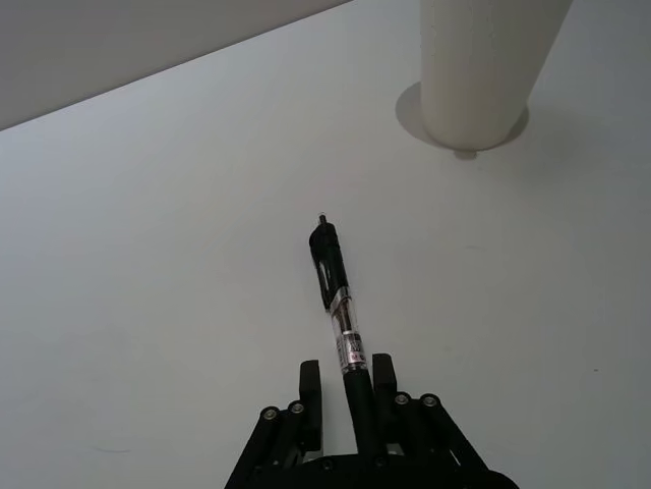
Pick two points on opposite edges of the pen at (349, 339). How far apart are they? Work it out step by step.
True span ≈ 1.1 cm
Endpoints: (336, 342), (360, 337)
Span in pixels = √((360 − 336)² + (342 − 337)²) = 25 px
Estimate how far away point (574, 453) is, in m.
0.160
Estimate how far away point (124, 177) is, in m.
0.255
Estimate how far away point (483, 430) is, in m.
0.164
